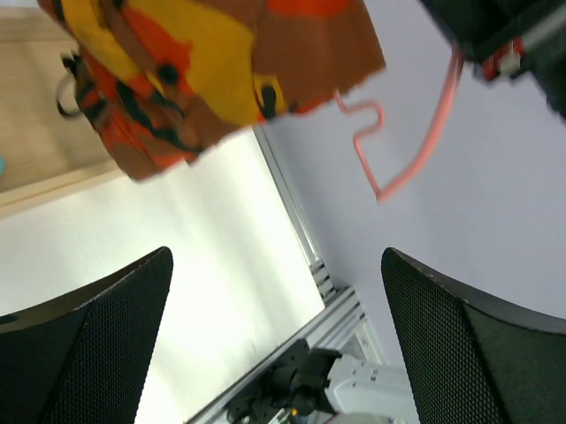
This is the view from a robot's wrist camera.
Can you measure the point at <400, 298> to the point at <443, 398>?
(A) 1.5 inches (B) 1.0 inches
(A)

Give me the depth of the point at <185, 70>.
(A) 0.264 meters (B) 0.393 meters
(A)

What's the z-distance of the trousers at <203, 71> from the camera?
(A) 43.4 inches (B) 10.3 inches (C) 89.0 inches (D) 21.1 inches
(B)

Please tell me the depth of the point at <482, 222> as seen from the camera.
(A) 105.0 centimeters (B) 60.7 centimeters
(B)

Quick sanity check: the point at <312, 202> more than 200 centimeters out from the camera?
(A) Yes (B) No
(B)

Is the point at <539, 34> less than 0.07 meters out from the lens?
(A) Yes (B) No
(B)

